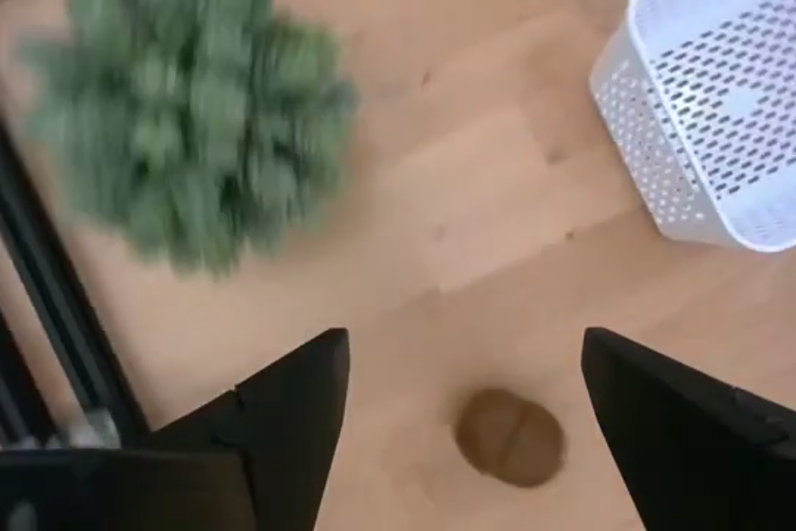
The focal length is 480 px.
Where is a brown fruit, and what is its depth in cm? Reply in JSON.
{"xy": [512, 440], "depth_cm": 30.7}
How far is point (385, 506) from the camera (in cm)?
30.7
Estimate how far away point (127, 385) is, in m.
0.294
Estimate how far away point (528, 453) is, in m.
0.308
